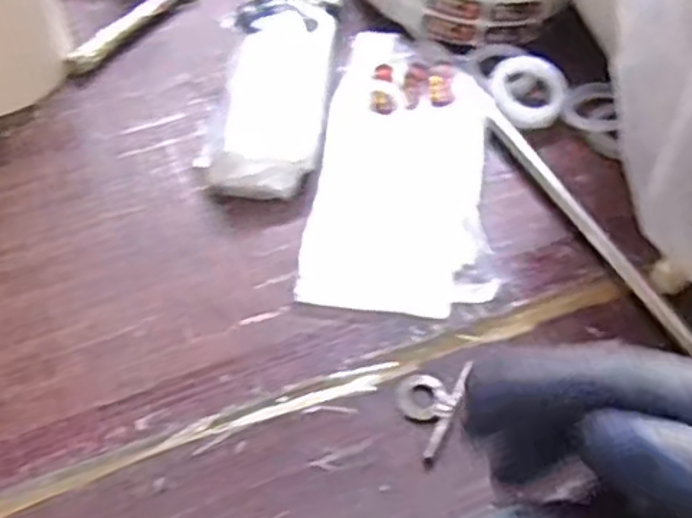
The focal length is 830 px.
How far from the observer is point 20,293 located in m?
0.563

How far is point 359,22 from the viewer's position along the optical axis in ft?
2.424

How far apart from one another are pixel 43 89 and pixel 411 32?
1.028 ft

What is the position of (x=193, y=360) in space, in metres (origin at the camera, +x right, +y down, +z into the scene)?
(-0.098, 0.065, 0.533)

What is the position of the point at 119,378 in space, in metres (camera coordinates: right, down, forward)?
(-0.144, 0.075, 0.527)

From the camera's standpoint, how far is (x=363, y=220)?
0.596 metres

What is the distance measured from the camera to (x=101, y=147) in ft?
2.100

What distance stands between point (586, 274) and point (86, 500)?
35.4 centimetres

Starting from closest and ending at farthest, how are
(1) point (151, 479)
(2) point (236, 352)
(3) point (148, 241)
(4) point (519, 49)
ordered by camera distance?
1. (1) point (151, 479)
2. (2) point (236, 352)
3. (3) point (148, 241)
4. (4) point (519, 49)

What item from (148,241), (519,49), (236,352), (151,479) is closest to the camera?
(151,479)

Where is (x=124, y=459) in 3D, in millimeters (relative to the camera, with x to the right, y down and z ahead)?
(-131, 118, 493)

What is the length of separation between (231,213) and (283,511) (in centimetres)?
22.0

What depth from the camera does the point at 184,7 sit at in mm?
730

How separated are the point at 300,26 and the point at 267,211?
17.1 centimetres

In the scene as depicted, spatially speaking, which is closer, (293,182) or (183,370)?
(183,370)

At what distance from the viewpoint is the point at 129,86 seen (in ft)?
2.206

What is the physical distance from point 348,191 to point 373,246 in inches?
1.98

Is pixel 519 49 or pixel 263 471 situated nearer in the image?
pixel 263 471

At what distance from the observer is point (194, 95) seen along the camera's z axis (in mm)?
663

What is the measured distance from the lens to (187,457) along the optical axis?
1.623 feet

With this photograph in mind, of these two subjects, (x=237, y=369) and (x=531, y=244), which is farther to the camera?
(x=531, y=244)

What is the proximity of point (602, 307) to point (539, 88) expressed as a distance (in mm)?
208

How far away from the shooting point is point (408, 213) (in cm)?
60.1
